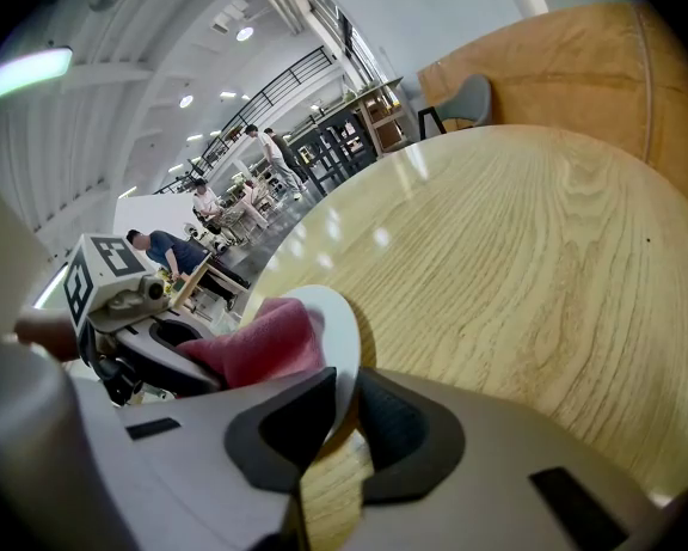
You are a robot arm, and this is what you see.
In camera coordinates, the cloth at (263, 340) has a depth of 129 mm.
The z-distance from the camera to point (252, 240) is 3285 mm.
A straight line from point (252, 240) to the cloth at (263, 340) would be 3675 mm long.
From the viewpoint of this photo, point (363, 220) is 227 mm away.
